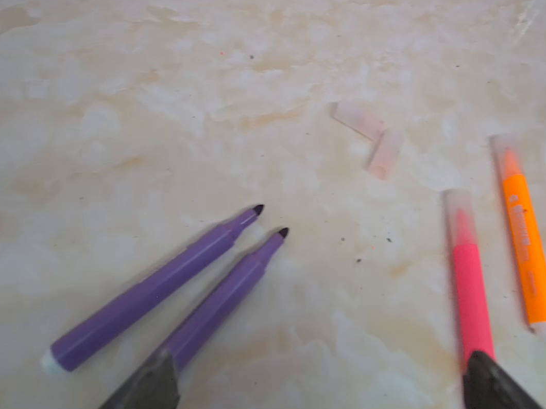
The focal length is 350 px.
To carry something from the orange pen at (533,272) over to the purple pen at (129,307), which direction in the camera image does the arm travel, left or right?
Answer:
left
If you number the objects in this photo along a horizontal line so that the purple pen at (129,307) gets a smaller number than the orange pen at (533,272), do you start counting from the right or left?
Answer:
left
